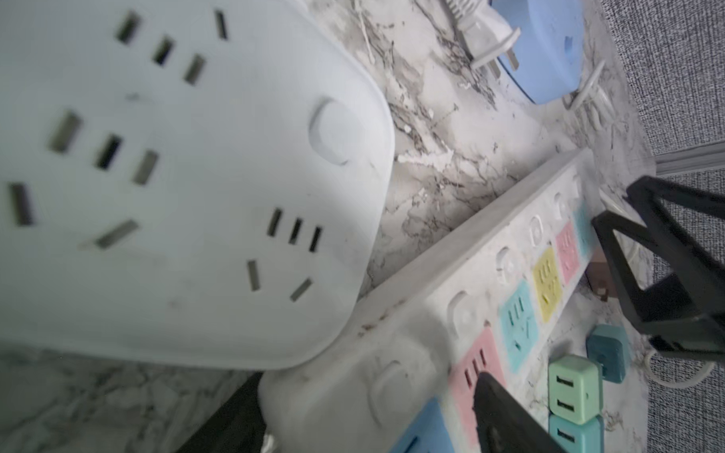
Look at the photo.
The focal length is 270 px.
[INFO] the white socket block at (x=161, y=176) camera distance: 5.9 cm
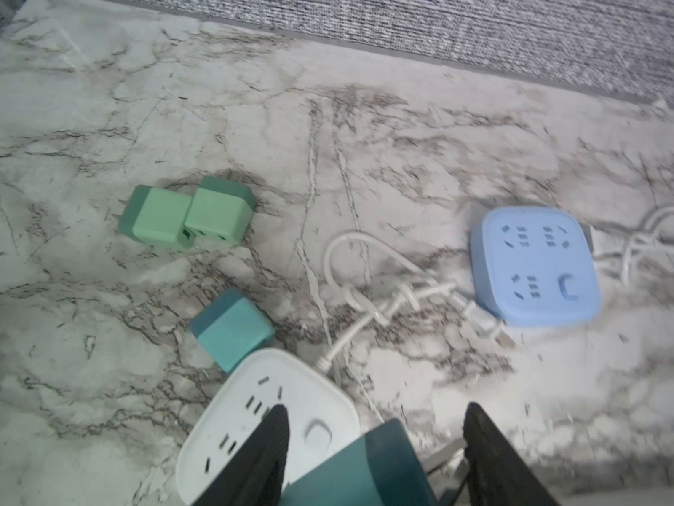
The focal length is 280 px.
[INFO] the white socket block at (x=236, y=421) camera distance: 18.2 cm
